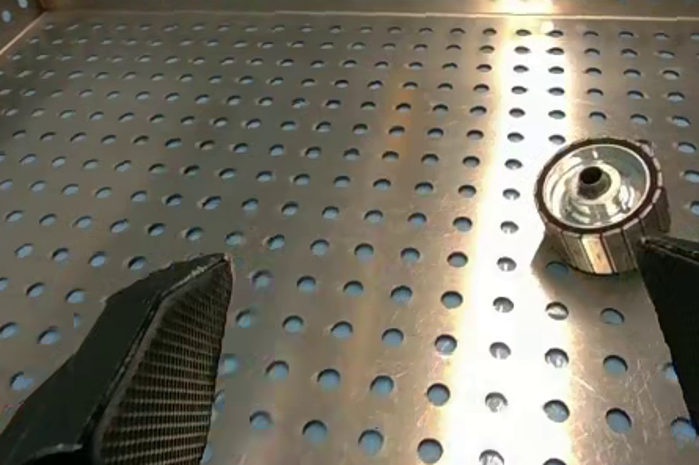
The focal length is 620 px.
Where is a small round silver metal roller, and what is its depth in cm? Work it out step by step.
Position in the image: (600, 189)
Endpoints: (586, 140), (619, 272)
Size in the image = √((619 − 586)² + (272 − 140)²) = 136 px
Real size ≈ 4.1 cm
Depth = focal length × real size ÷ size in the image = 620 × 4.1 ÷ 136 = 18.7 cm
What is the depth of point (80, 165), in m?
0.250
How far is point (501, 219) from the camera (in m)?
0.210
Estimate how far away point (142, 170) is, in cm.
24.4
